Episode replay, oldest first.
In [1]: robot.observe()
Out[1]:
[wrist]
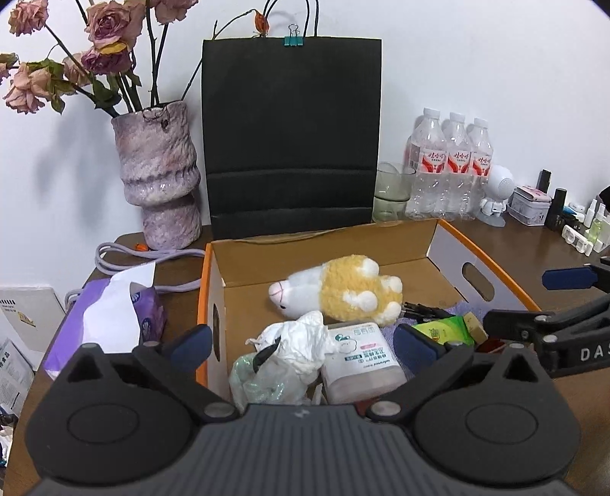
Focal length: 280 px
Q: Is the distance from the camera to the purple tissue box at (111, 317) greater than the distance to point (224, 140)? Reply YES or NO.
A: NO.
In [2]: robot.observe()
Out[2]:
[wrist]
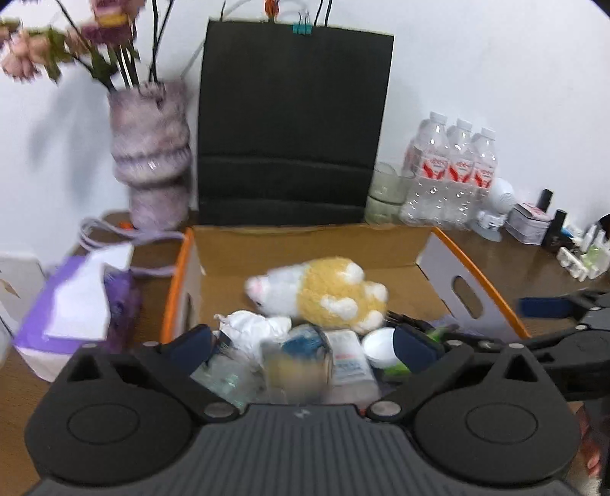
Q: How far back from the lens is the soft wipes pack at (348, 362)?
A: 8.6 inches from the camera.
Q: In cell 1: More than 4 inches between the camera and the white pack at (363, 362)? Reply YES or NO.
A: YES.
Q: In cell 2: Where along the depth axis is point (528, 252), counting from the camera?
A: The depth is 20.2 inches.
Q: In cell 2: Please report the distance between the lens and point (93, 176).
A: 18.1 inches or so.
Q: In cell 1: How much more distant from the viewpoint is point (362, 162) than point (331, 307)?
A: Estimated 5.7 inches.
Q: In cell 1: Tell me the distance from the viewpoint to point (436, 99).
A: Close to 17.9 inches.
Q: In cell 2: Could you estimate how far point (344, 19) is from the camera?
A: It's roughly 13.6 inches from the lens.
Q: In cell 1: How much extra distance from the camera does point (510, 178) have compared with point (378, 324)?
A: By about 8.3 inches.
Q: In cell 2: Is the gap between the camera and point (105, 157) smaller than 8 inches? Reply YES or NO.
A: NO.
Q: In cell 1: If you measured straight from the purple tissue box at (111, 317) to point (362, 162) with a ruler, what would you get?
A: Best guess: 14.8 inches.
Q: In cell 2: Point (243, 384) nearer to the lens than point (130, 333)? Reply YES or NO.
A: YES.
